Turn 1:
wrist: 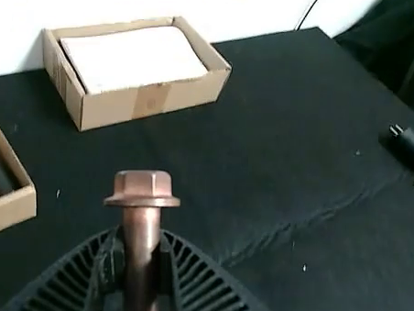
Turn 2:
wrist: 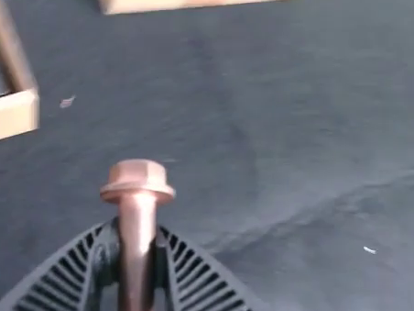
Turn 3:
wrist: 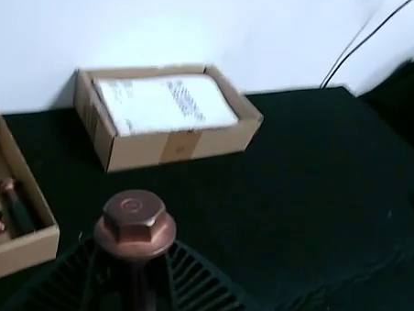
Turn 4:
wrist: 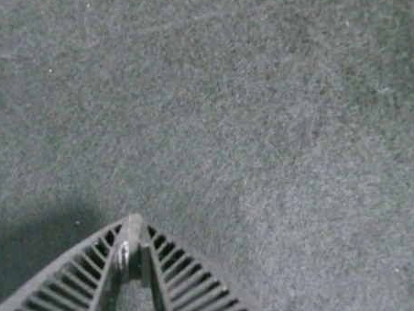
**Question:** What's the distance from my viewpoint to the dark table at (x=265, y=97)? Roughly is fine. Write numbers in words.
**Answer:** Seventeen centimetres

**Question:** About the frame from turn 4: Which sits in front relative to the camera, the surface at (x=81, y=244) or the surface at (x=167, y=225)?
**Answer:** The surface at (x=81, y=244)

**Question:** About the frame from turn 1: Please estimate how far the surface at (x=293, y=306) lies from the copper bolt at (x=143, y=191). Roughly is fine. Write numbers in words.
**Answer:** Thirty centimetres

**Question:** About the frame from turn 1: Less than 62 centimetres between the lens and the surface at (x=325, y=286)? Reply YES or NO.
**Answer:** YES

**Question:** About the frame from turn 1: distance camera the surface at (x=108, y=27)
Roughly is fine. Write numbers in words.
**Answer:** Forty-nine centimetres

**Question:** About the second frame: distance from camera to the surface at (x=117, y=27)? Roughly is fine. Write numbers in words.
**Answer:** Thirty-two centimetres

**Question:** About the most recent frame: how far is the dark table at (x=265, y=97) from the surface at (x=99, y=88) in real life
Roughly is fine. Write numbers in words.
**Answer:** Seven centimetres

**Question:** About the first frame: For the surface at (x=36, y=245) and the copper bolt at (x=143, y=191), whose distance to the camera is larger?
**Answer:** The surface at (x=36, y=245)

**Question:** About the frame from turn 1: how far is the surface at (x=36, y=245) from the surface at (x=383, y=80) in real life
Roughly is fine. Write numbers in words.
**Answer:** Sixty-one centimetres

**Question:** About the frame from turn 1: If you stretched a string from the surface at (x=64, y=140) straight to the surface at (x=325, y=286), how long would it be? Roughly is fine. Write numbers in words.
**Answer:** Thirty centimetres

